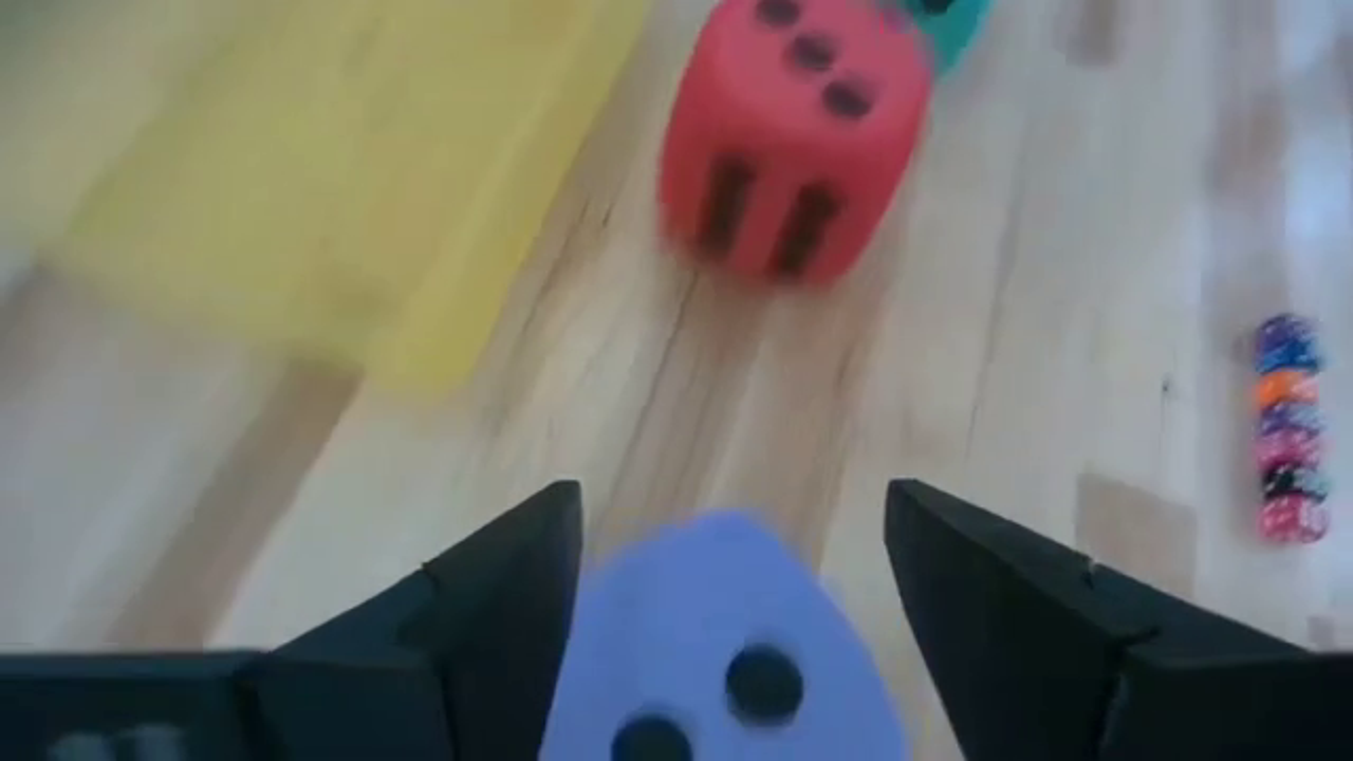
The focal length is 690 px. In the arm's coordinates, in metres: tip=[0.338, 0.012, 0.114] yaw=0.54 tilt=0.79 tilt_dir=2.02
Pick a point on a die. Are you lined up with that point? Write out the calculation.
Die: pixel (719, 656)
Where the gripper would land if it went straight down: (707, 562)
Gap right in the image ~ 0.002 m
Gap up in the image ~ -0.020 m
Image right, in the arm's axes = (cos(yaw), sin(yaw)) = (cos(0.54), sin(0.54)) = (0.858, 0.514)
Image up, in the arm's axes = (-sin(yaw), cos(yaw)) = (-0.514, 0.858)
Move = gap right * image right + gap up * image up = 0.002 * (0.858, 0.514) + (-0.020) * (-0.514, 0.858) = (0.012, -0.016) m
Target = tip + move = (0.338, 0.012) + (0.012, -0.016) = (0.350, -0.004) m
Distance to move = sqrt(0.012**2 + (-0.016)**2) = 0.02000 m
Lined up (within 0.02 m)? 0.02000 >= 0.02, so no
